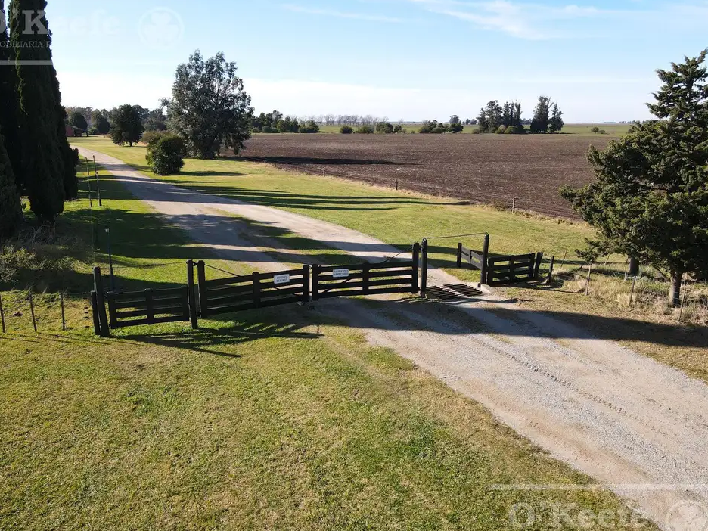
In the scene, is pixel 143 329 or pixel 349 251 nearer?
pixel 143 329

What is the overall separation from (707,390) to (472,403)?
499cm

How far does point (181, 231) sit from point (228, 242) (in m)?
3.68

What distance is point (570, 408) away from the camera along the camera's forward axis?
32.1 ft

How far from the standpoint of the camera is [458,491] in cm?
746

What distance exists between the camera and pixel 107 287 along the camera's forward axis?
16461 millimetres

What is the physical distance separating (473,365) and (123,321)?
29.5ft

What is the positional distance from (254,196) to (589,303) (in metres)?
28.9

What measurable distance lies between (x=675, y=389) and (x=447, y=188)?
35.8 meters

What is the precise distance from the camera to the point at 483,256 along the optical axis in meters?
17.4

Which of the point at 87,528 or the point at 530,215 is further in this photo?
the point at 530,215

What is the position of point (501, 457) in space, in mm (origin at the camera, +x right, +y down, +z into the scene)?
(2401, 3134, 8263)

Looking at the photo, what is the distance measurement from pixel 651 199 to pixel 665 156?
1.91 m

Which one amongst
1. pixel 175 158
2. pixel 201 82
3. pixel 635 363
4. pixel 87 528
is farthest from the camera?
pixel 201 82

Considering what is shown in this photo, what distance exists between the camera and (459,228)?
27.6 m

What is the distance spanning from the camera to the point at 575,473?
26.1 ft

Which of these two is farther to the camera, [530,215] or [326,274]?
[530,215]

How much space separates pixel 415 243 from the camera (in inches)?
640

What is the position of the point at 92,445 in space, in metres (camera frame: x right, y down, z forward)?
(-4.37, 3.01, 8.31)

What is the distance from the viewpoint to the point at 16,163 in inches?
899

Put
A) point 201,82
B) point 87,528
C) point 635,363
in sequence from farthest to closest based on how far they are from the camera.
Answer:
point 201,82
point 635,363
point 87,528

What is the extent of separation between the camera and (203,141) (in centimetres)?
7495

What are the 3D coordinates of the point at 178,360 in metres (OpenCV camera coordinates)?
(-4.03, 2.19, 11.53)
